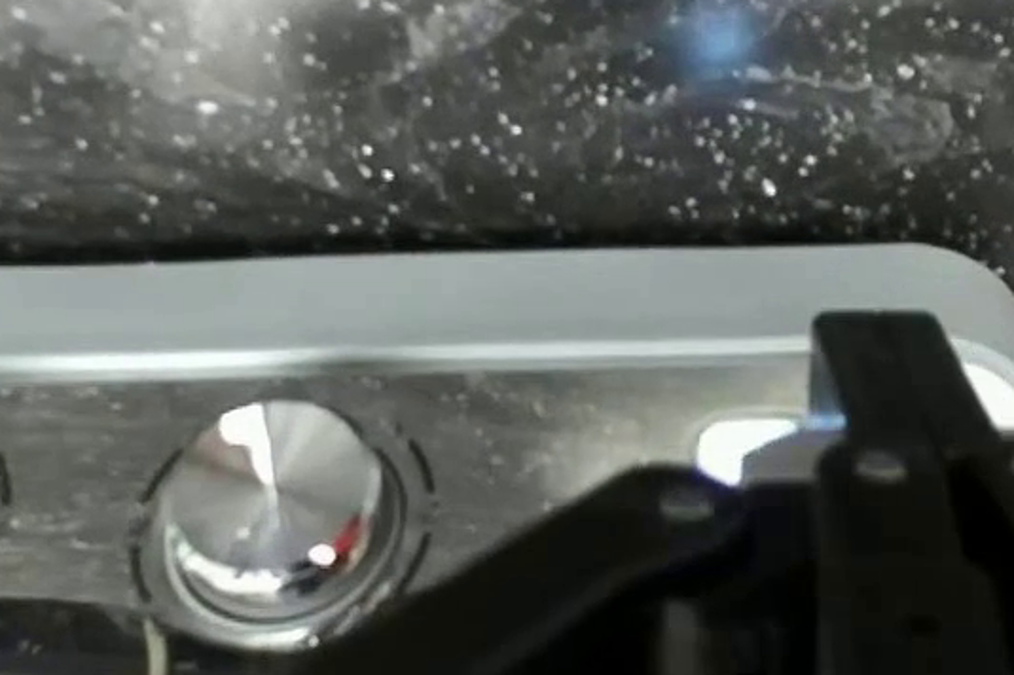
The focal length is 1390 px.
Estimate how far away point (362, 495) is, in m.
0.183
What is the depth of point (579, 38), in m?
0.190
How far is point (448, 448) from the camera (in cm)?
20.5
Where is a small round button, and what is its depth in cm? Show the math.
Position in the image: (275, 497)
Opposite edges: (180, 604), (367, 444)
Apparent size = √((367 − 180)² + (604 − 444)²) = 246 px
Real size ≈ 3.1 cm
Depth = focal length × real size ÷ apparent size = 1390 × 3.1 ÷ 246 = 17.5 cm
